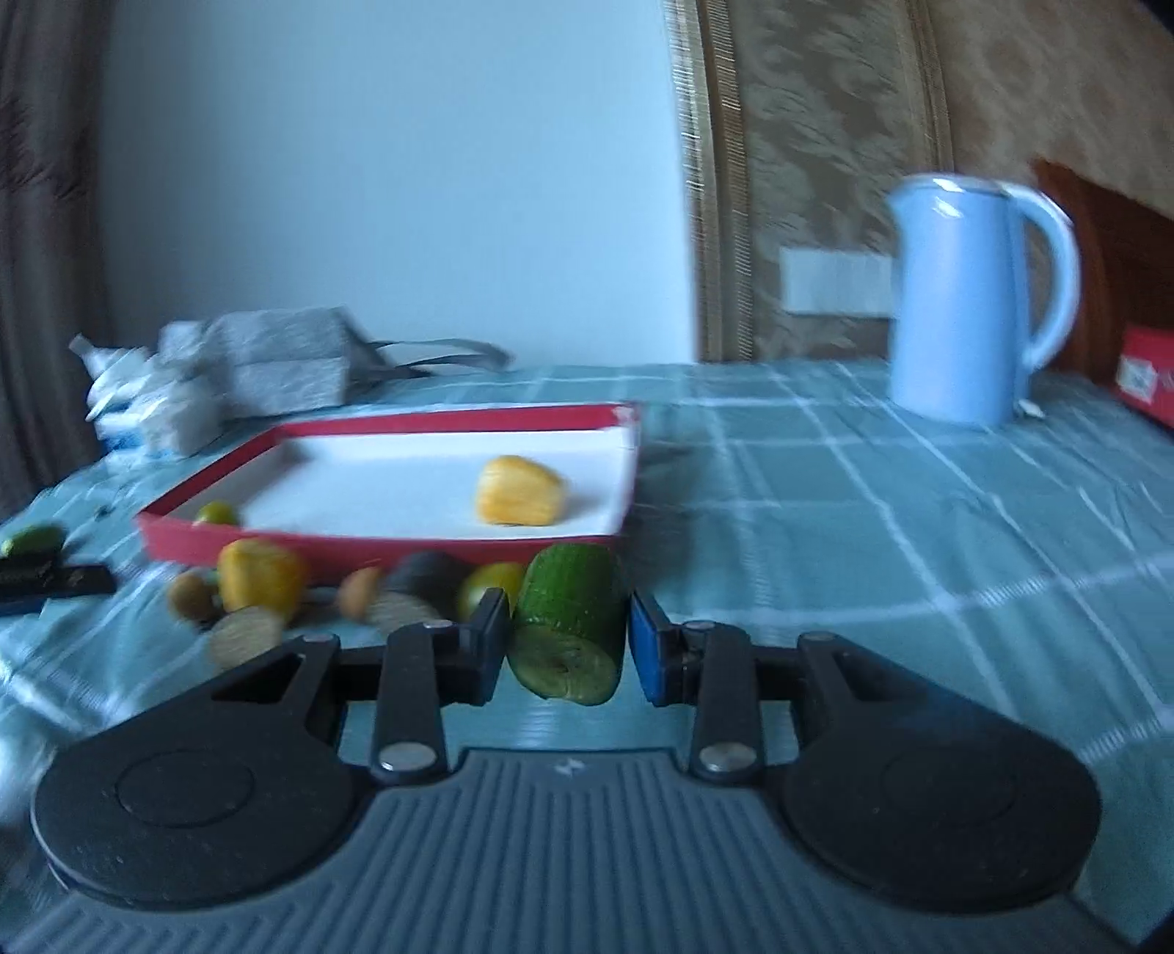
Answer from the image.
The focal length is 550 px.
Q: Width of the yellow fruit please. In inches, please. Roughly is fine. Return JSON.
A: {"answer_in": 2}
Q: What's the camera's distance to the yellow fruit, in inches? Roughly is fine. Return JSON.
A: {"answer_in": 12}
